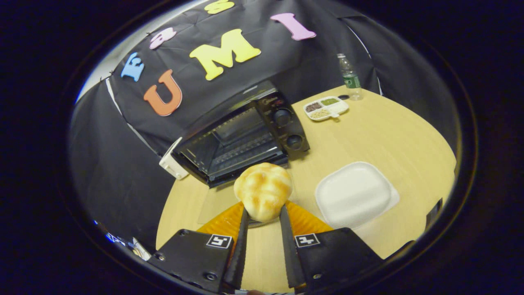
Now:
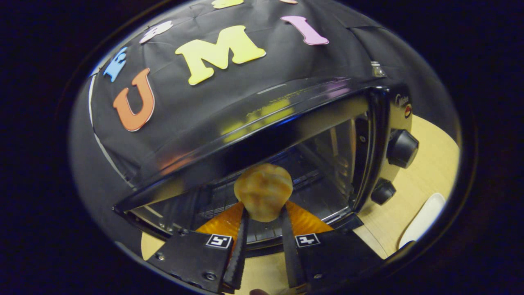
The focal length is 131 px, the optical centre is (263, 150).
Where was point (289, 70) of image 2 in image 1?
[279, 64]
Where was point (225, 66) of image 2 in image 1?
[231, 65]
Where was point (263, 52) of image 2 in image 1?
[259, 51]
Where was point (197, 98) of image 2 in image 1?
[213, 89]
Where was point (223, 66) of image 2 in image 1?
[230, 65]
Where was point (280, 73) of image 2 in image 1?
[273, 66]
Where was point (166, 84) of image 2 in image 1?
[188, 80]
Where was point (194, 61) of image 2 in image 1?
[207, 62]
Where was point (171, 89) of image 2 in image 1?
[193, 84]
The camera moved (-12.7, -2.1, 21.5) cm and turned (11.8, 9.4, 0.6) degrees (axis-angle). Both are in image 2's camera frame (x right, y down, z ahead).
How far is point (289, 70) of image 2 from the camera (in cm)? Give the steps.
In image 1: (279, 64)
Lens distortion: too large to triangulate
Depth by eye ≈ 45.5 cm
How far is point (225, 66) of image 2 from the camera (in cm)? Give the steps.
In image 1: (231, 65)
Lens distortion: too large to triangulate
Depth by eye ≈ 42.3 cm
